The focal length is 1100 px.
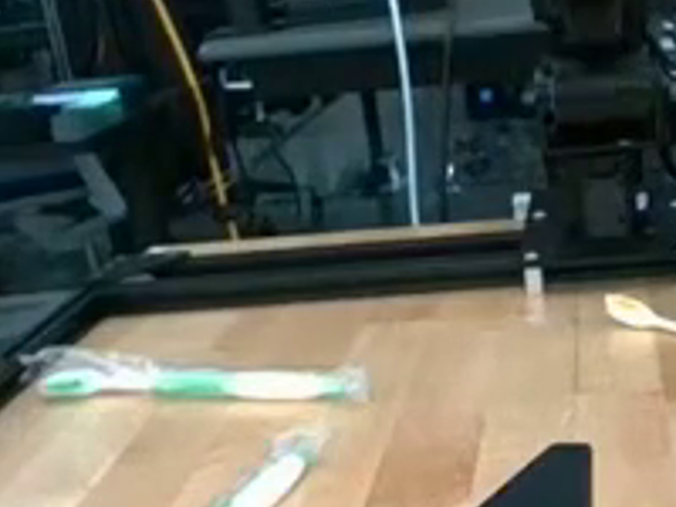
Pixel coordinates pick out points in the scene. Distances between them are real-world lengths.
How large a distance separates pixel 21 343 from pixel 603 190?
1.270 feet

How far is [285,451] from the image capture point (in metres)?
0.558

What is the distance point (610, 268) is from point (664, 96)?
12.3cm

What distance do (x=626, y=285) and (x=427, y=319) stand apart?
138 millimetres

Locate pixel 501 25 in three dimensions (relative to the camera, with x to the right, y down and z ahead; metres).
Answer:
(0.168, -0.231, 1.108)

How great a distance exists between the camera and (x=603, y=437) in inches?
20.40

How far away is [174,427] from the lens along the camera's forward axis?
2.017ft

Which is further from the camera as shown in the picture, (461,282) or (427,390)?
(461,282)

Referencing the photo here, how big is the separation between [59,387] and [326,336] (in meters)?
0.160

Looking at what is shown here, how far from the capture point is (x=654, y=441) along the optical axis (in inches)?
19.89

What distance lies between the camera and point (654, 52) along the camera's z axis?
27.67 inches

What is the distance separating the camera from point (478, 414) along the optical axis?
56.8 cm

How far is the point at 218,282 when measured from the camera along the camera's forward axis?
836 millimetres

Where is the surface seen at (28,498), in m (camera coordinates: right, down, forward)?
(-0.144, 0.118, 0.562)

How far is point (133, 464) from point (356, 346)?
167 millimetres

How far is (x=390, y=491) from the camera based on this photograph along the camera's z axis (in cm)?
50.4

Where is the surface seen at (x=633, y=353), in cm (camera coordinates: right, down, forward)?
(17.1, 5.8, 61.5)

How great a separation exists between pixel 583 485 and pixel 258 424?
1.702ft

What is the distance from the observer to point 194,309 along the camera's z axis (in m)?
0.818
